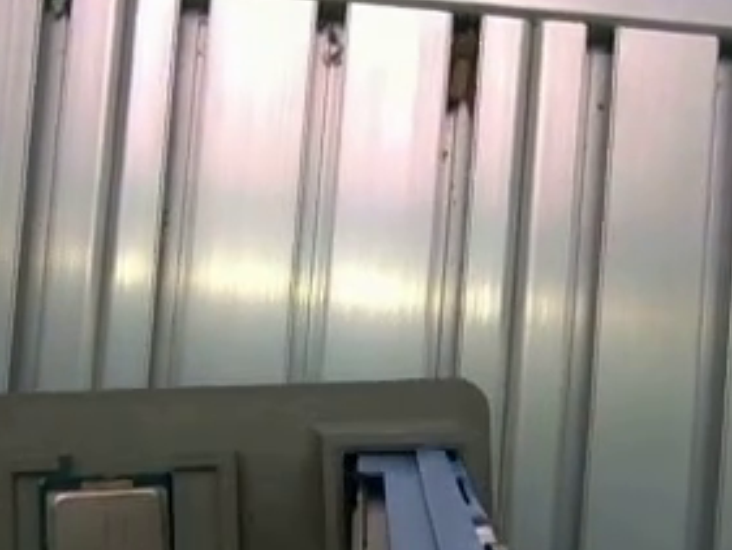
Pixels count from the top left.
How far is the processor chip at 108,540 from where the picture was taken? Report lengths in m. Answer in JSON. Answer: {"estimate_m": 0.274}
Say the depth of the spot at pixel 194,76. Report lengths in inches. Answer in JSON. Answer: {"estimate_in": 12.4}
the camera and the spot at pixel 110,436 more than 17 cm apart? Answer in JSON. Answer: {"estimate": true}
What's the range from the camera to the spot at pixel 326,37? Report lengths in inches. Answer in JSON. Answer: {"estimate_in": 12.7}
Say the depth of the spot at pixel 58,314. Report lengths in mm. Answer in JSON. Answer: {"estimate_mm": 300}
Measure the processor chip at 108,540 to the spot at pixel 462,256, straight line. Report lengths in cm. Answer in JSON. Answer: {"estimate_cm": 12.9}
